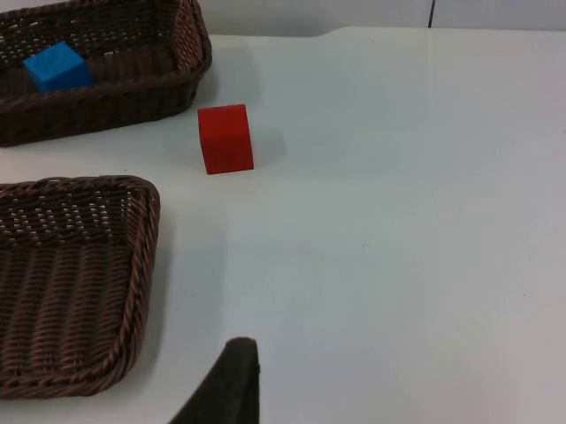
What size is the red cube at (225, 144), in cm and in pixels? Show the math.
Actual size ≈ 6.8 cm
Opposite edges: (221, 106), (229, 172)
Apparent size = √((229 − 221)² + (172 − 106)²) = 66 px
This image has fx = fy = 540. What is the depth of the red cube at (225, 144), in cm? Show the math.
Distance from the camera = focal length × actual size / apparent size = 540 × 6.8 / 66 = 55.6 cm
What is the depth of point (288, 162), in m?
0.565
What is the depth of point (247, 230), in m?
0.507
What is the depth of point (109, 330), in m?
0.430
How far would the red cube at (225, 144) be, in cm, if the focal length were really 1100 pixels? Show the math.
Distance from the camera = focal length × actual size / apparent size = 1100 × 6.8 / 66 = 113.3 cm
